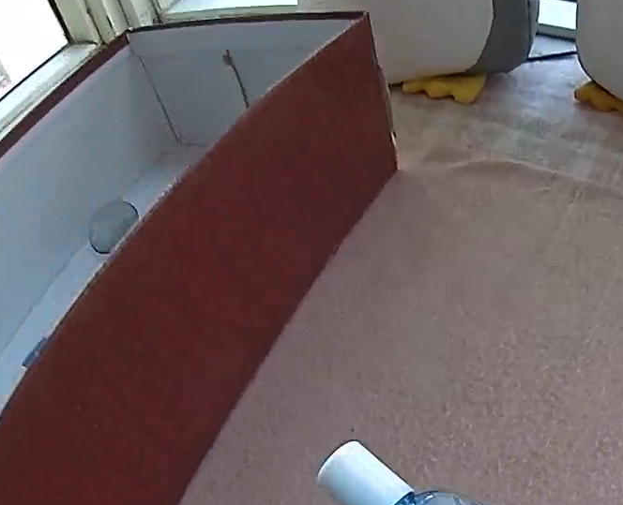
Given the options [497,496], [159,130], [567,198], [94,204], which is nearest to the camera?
[497,496]

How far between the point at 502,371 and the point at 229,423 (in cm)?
12.3

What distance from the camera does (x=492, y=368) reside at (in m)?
0.232

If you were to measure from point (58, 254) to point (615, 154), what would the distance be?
1.176ft

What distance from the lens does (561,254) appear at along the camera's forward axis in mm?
266

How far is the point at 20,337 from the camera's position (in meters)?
0.342

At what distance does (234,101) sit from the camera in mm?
372

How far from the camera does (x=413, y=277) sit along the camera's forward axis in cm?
27.9

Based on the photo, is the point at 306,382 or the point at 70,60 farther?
the point at 70,60

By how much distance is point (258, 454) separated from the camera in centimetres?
23.6

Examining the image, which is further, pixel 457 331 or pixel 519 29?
pixel 519 29

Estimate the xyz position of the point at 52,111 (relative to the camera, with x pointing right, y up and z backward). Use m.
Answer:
(-0.168, 0.097, -0.338)

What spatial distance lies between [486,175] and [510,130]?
52 mm

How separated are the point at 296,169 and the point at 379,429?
11.9 centimetres

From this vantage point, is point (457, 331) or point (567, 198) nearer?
point (457, 331)

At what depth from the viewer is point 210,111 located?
15.41 inches

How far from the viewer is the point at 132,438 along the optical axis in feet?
0.668

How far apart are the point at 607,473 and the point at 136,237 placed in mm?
193

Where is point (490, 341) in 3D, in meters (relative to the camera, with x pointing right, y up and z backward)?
(0.078, -0.038, -0.242)

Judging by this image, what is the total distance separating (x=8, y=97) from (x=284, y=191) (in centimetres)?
55.3

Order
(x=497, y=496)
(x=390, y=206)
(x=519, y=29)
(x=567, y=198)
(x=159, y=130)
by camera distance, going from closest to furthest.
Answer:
1. (x=497, y=496)
2. (x=567, y=198)
3. (x=390, y=206)
4. (x=519, y=29)
5. (x=159, y=130)

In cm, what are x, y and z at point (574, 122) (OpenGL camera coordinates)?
(16.2, 9.2, -34.3)

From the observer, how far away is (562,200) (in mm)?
291
